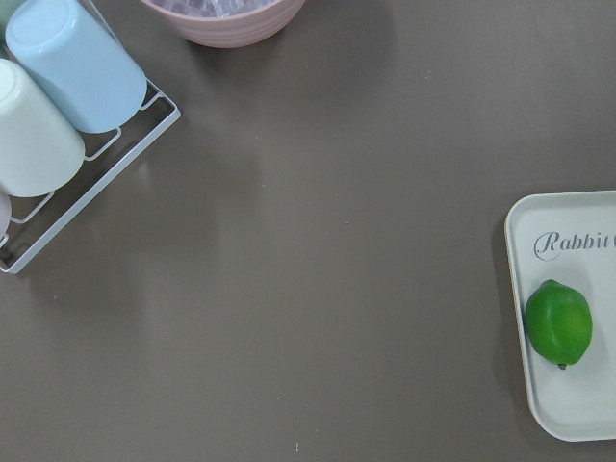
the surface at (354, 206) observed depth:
0.436 meters.
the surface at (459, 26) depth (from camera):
0.478 meters.
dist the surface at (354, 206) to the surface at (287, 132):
0.102 meters.
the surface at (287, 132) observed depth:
0.453 meters.
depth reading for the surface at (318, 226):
0.432 meters.
